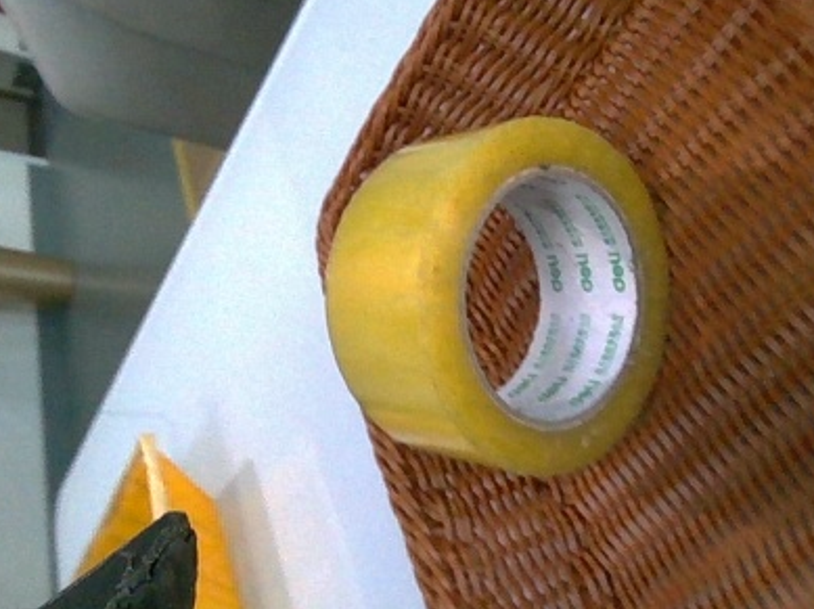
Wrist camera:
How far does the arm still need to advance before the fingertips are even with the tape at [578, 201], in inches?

7.6 in.

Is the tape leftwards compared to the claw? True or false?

False.

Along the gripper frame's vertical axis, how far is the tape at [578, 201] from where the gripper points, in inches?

Down by 1.0 in.

